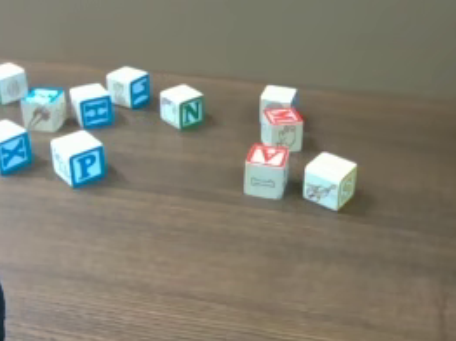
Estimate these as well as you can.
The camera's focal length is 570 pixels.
Q1. If a wiper moved leftward across the whole photo, which would it pass later, the red-faced cube at (284, 124) or the pale wooden letter cube at (44, 106)?
A) the pale wooden letter cube
B) the red-faced cube
A1. A

Q2. If columns are counted from the image's left edge, is the pale wooden letter cube at (44, 106)'s column number minus the red-faced cube at (284, 124)'s positive or negative?
A) positive
B) negative
A2. B

